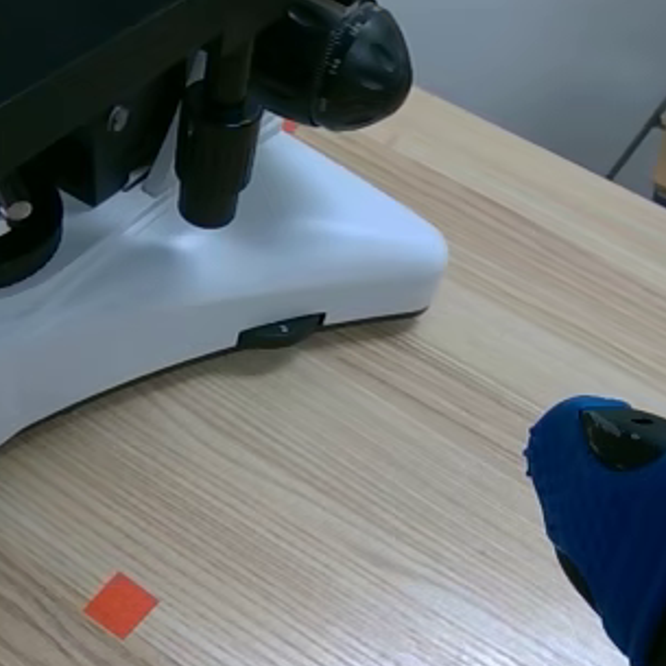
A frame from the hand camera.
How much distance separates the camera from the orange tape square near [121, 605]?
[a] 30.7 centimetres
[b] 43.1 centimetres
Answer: a
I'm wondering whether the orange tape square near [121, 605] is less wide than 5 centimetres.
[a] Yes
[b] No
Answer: a
